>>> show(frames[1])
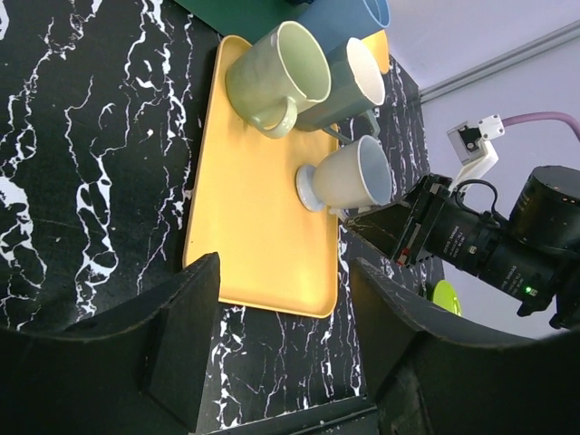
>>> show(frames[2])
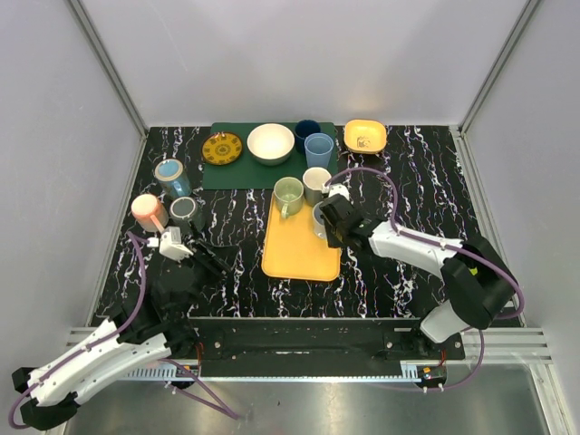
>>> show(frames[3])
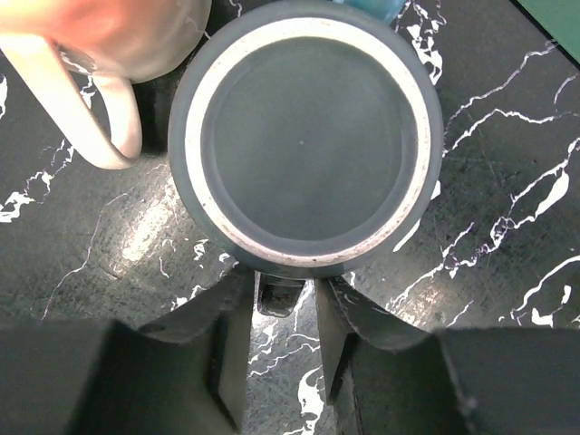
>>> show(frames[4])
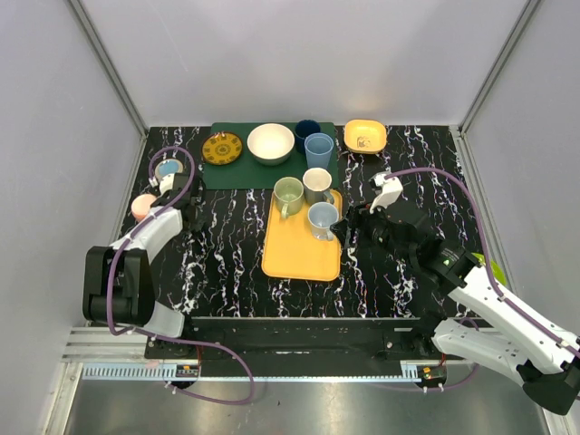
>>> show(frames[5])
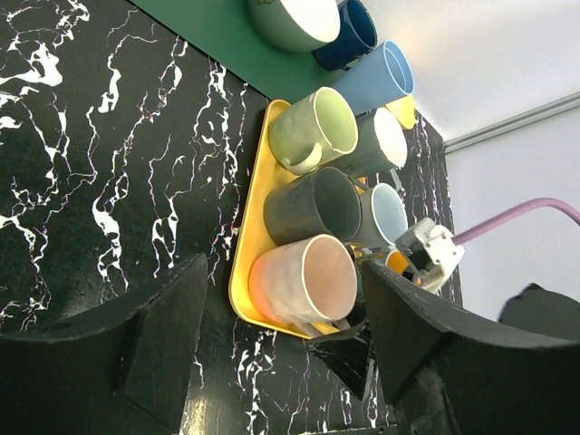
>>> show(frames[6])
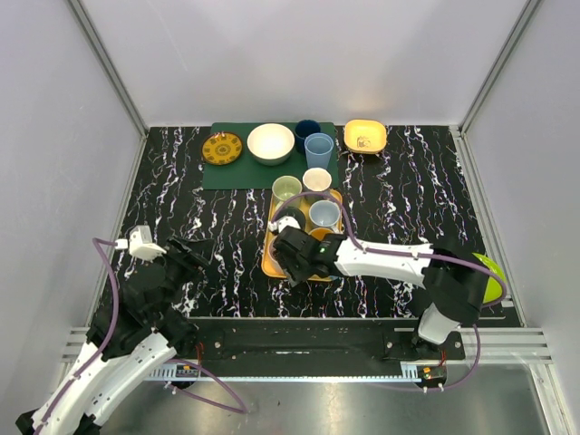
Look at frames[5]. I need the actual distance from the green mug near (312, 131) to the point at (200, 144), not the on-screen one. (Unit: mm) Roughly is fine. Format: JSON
{"estimate_mm": 130}
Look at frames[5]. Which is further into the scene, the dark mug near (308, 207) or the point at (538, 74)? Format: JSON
{"estimate": "point at (538, 74)"}
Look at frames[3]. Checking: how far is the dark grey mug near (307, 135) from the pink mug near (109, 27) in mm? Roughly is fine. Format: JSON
{"estimate_mm": 71}
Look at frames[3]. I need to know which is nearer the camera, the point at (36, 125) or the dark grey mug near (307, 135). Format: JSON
{"estimate": "dark grey mug near (307, 135)"}
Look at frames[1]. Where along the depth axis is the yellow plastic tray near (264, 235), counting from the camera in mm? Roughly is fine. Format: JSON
{"estimate_mm": 393}
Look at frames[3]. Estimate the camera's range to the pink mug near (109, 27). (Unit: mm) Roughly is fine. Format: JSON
{"estimate_mm": 109}
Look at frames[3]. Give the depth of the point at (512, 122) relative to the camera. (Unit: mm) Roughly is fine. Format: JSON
{"estimate_mm": 186}
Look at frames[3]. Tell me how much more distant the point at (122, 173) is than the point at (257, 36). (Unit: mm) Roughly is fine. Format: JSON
{"estimate_mm": 85}
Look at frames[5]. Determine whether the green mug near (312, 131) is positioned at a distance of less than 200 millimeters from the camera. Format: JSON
{"estimate": false}
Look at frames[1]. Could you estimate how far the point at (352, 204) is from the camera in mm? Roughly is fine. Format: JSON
{"estimate_mm": 420}
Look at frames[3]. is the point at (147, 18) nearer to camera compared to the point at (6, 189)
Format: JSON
{"estimate": true}
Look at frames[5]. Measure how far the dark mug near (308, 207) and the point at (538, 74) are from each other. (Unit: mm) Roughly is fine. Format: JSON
{"estimate_mm": 752}
